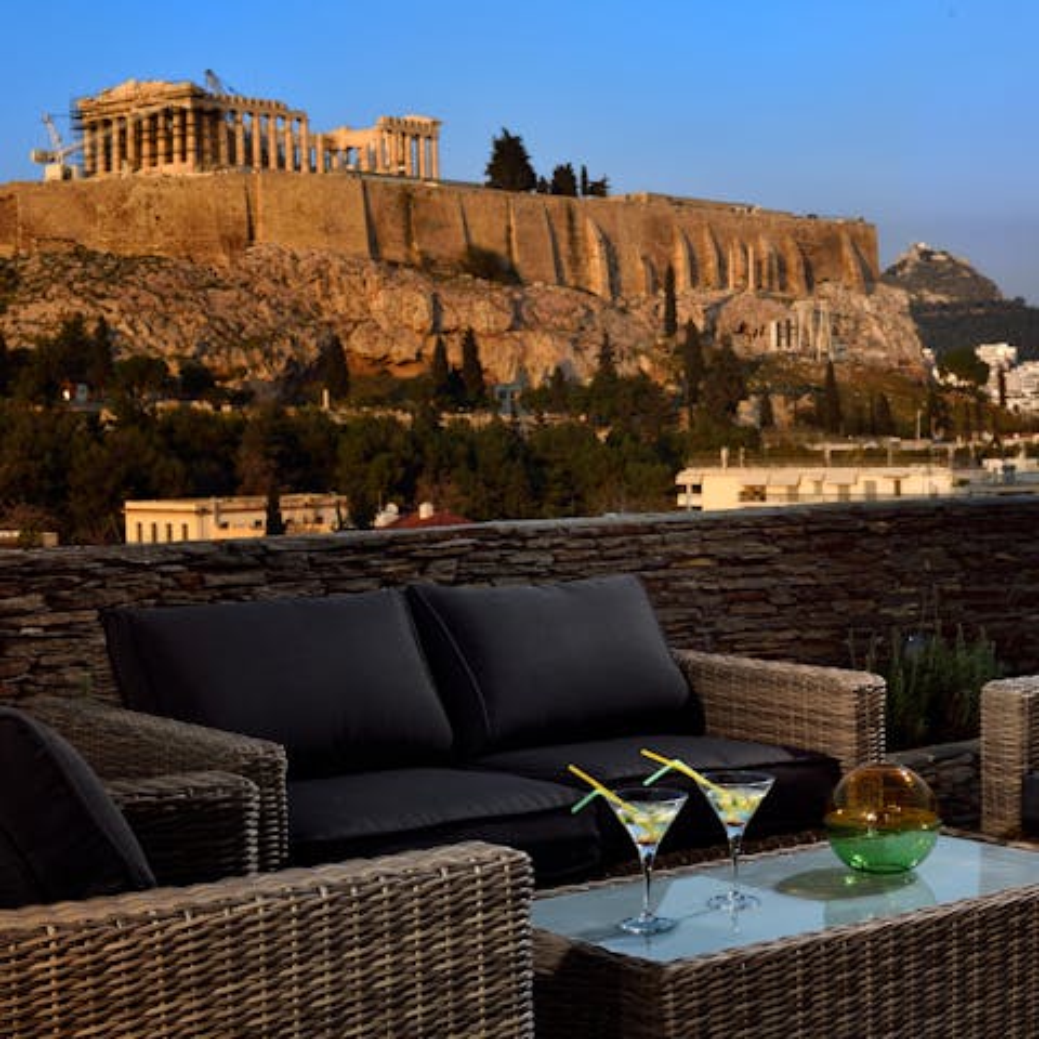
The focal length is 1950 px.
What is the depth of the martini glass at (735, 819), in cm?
260.0
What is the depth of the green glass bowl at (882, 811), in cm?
274.0
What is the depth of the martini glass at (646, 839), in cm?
247.3
